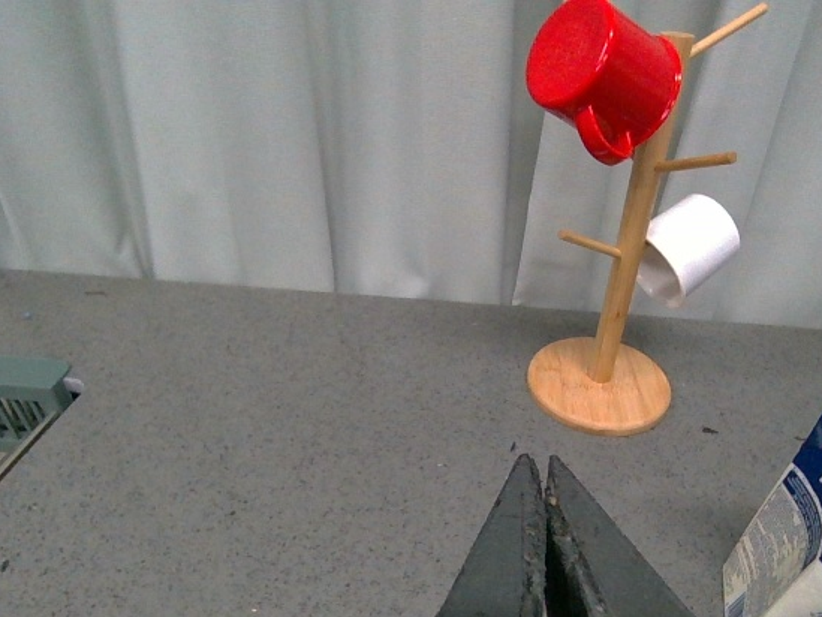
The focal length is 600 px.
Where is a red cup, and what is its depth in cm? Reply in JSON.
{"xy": [607, 75], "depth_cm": 33.5}
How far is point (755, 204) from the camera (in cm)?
58.9
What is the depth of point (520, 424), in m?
0.504
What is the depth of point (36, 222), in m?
0.629
